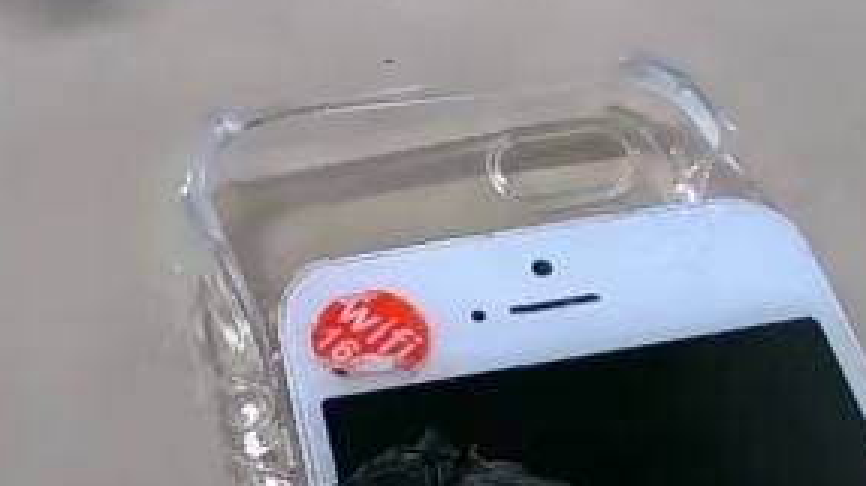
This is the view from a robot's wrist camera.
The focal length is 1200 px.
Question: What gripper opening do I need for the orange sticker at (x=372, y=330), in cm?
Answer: 1.0 cm.

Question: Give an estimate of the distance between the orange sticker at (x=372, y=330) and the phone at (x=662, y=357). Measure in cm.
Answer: 2.7 cm.

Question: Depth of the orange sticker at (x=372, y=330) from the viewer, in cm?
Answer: 10.5 cm.

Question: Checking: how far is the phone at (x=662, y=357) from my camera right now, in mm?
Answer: 108 mm.

